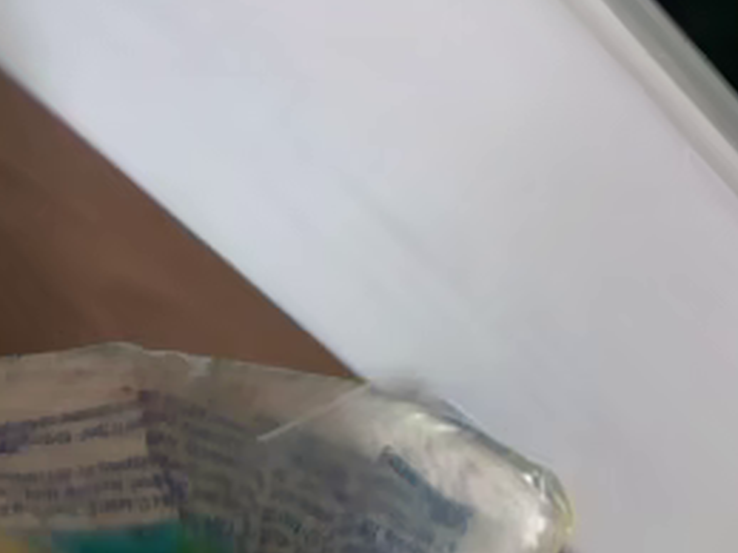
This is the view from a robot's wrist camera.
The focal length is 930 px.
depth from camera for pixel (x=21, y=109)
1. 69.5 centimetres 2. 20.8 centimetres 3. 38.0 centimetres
1. 69.5 centimetres
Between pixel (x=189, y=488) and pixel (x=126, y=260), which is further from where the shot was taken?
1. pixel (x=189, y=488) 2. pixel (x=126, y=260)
2. pixel (x=126, y=260)
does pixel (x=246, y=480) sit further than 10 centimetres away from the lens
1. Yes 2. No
2. No
